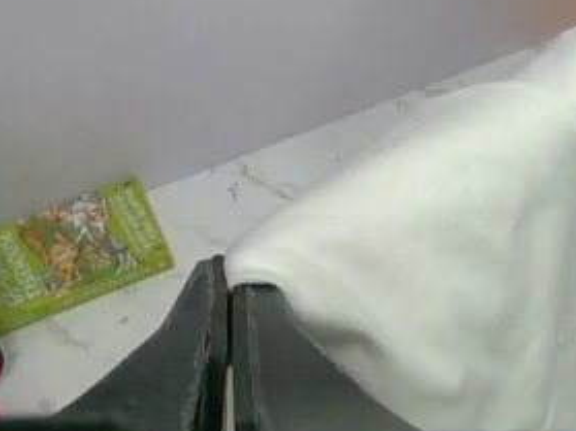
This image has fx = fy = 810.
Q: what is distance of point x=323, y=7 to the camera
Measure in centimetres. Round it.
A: 88 cm
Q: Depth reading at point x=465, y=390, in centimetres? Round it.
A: 15 cm
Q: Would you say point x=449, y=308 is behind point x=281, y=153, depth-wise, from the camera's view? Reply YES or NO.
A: NO
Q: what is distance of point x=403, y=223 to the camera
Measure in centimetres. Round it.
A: 15 cm
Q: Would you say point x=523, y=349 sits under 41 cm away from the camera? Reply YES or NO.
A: YES
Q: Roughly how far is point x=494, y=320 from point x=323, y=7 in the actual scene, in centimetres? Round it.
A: 77 cm
